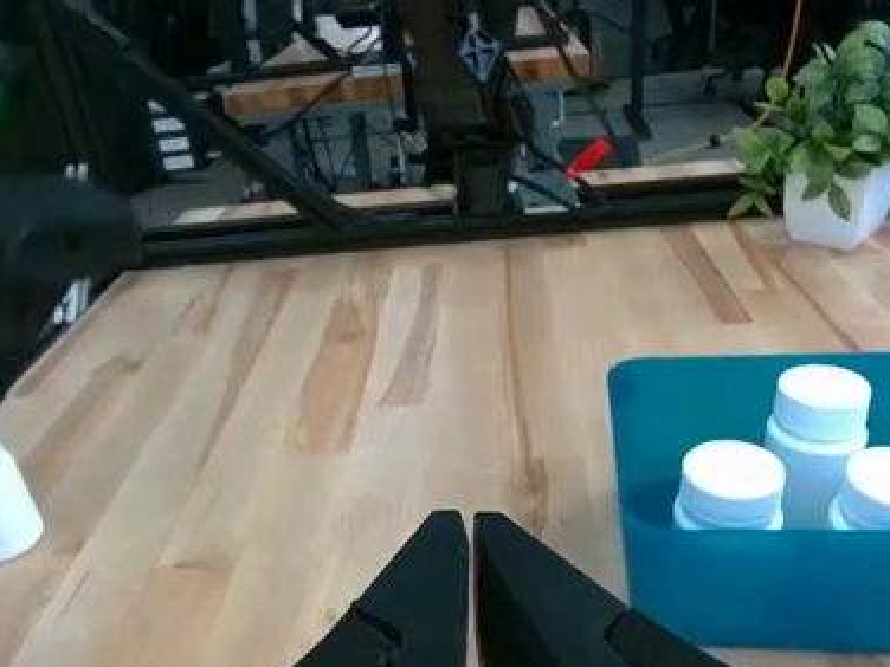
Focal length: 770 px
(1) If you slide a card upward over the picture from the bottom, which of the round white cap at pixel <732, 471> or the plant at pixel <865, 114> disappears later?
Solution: the plant
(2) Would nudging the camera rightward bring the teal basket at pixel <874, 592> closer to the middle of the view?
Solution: yes
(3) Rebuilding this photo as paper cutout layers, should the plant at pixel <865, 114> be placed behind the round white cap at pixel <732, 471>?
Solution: yes
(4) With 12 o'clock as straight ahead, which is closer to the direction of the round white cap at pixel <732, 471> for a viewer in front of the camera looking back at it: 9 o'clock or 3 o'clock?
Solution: 9 o'clock
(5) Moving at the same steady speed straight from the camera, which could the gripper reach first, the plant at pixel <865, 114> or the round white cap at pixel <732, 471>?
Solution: the round white cap
